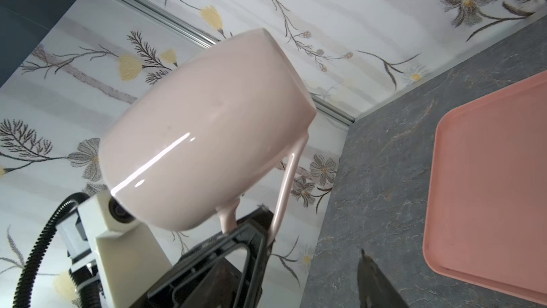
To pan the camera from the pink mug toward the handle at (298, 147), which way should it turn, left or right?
Right.

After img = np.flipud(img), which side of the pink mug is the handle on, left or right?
Right.

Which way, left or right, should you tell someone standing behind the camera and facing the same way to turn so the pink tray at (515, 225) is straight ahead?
Right.

